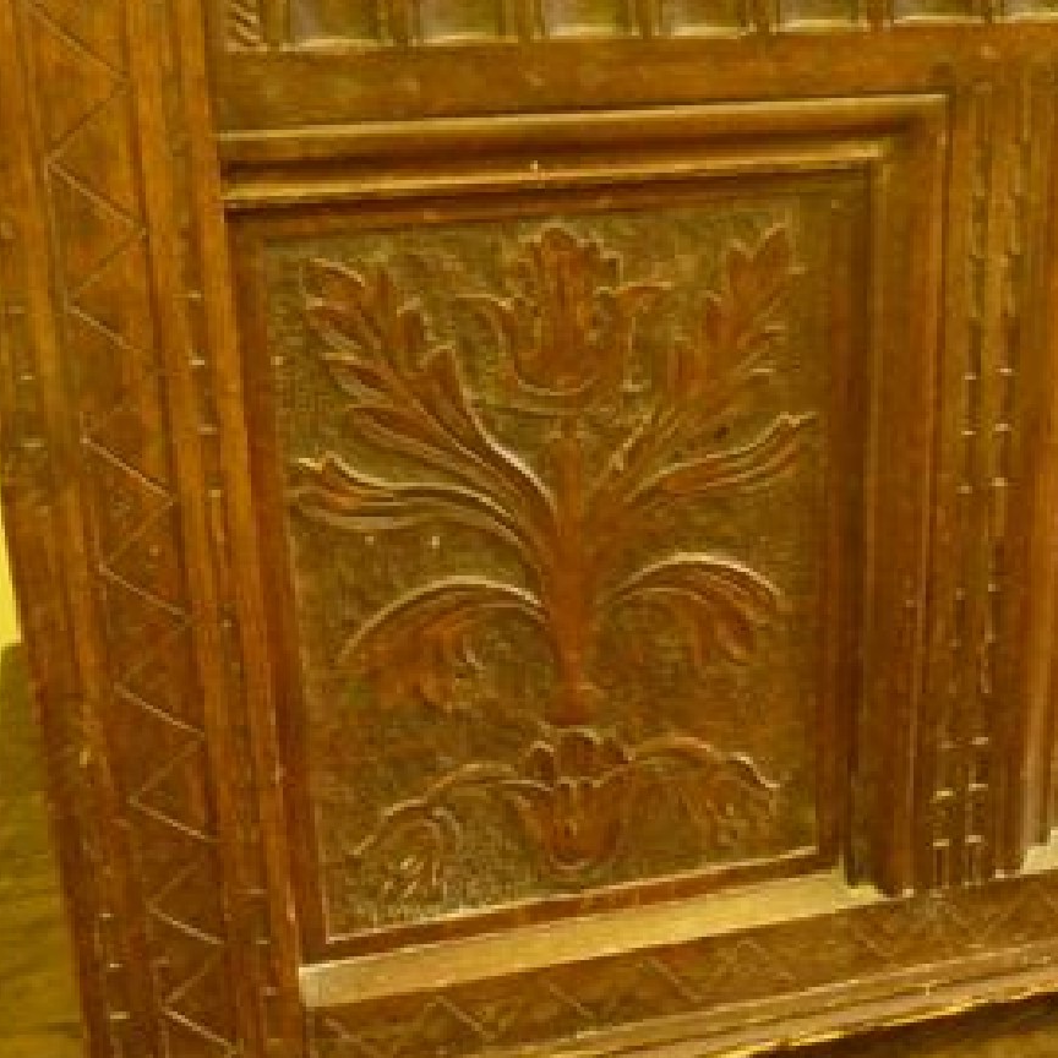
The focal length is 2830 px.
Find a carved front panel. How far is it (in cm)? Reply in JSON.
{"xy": [563, 540], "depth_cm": 107.0}
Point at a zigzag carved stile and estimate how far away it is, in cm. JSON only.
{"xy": [130, 525], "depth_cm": 100.6}
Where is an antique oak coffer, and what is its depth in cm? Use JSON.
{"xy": [807, 330], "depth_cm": 107.4}
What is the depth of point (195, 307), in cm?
98.4
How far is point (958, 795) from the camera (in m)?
1.166
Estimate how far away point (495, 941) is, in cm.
112.7
